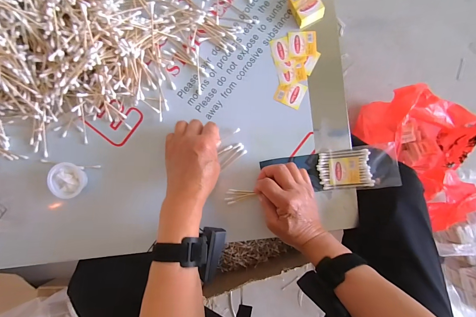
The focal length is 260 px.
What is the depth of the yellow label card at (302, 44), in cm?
41.2
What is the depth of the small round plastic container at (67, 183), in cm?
41.2
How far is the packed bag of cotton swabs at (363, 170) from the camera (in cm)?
40.4
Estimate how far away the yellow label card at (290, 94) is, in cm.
41.5
